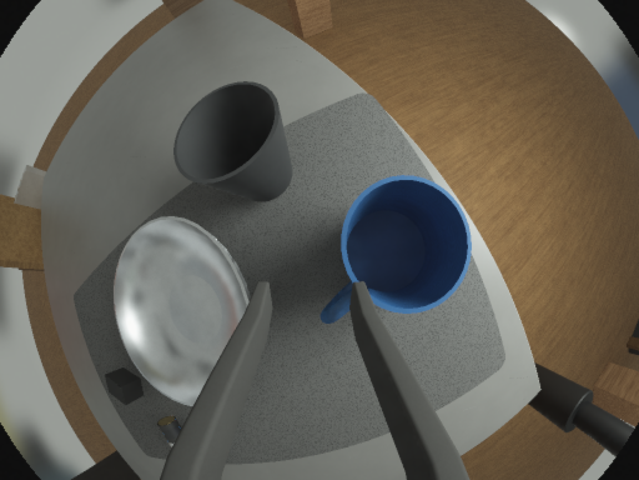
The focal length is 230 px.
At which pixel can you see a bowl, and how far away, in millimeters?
(177, 304), 230 millimeters

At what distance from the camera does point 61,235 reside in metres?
0.298

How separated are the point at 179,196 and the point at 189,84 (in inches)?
8.32

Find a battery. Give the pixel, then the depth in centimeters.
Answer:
(170,428), 19.3 centimeters

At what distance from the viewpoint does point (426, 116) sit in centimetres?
86.0

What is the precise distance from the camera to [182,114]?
0.880 feet

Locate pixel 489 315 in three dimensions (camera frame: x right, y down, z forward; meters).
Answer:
(0.186, 0.082, 0.192)

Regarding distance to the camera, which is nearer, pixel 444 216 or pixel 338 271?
pixel 444 216

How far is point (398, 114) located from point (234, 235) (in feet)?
3.148

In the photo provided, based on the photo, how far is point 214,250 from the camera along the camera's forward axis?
0.690ft

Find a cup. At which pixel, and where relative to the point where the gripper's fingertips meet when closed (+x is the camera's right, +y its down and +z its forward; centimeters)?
[234, 141], offset (-8.1, -12.7, 8.8)

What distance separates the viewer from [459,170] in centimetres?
81.9

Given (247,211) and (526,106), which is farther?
(526,106)

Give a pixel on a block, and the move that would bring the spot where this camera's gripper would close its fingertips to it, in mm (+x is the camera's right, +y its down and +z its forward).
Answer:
(124, 385), offset (-278, 181, 80)

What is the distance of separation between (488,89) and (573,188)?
0.779 metres

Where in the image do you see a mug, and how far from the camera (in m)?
(403,246), 0.208 m

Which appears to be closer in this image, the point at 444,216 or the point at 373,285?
the point at 444,216

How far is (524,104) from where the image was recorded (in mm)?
799

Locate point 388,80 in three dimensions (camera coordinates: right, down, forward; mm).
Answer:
(341, -782, 900)

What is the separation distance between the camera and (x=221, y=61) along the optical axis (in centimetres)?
27.3

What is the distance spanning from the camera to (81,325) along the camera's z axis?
0.855 feet

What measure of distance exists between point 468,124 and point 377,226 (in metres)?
1.052
